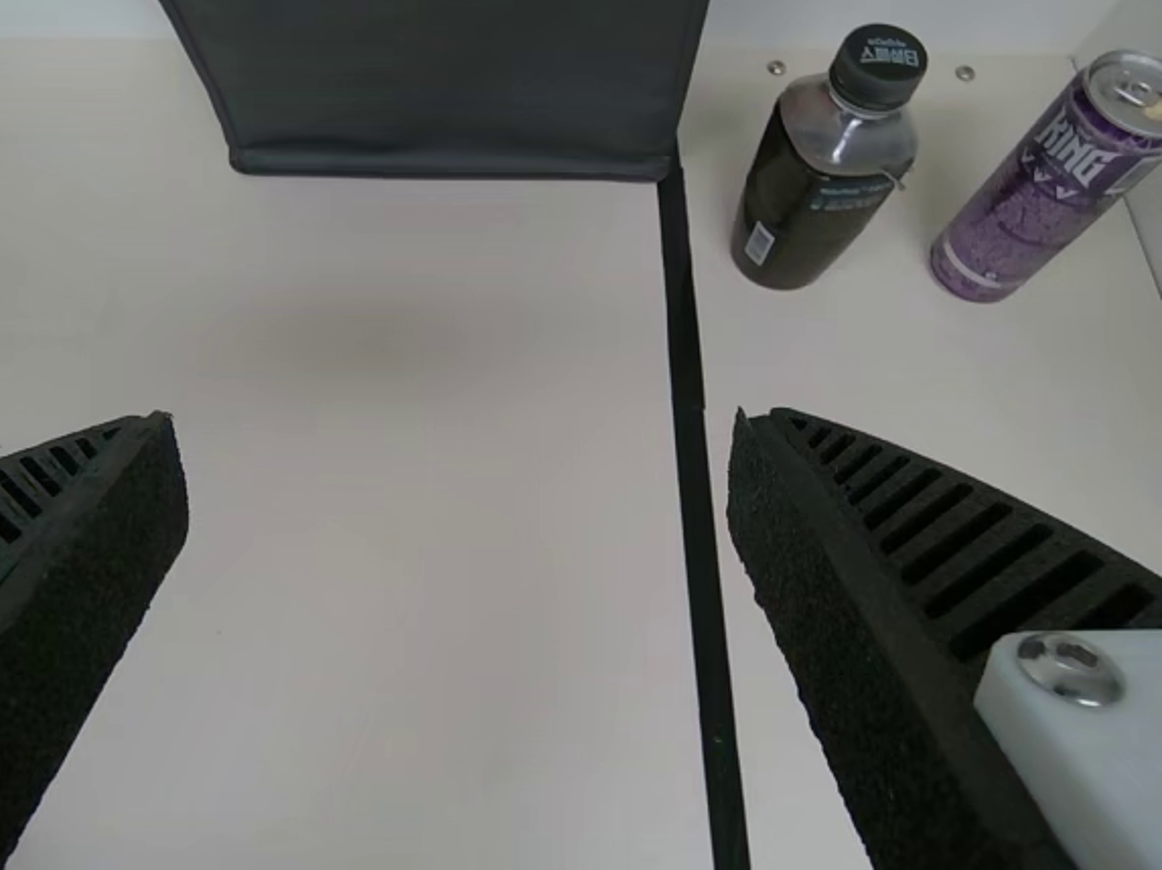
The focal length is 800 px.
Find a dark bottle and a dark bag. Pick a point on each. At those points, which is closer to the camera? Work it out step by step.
Dark bottle: at (840, 140), depth ≈ 39.2 cm
Dark bag: at (487, 37), depth ≈ 44.5 cm
Comparison: 39.2 < 44.5
Closer to the camera: dark bottle
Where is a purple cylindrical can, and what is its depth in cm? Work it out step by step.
Location: (1092, 149)
Edge pixels: (1022, 143), (1096, 217)
Apparent span = √((1096 - 1022)² + (217 - 143)²) = 105 px
Actual span ≈ 5.4 cm
Depth = focal length · actual span / apparent span = 800 · 5.4 / 105 = 41.1 cm
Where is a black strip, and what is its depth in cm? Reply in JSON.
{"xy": [682, 307], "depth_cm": 50.3}
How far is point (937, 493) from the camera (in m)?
0.09
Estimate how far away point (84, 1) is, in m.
0.57
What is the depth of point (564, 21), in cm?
43.5
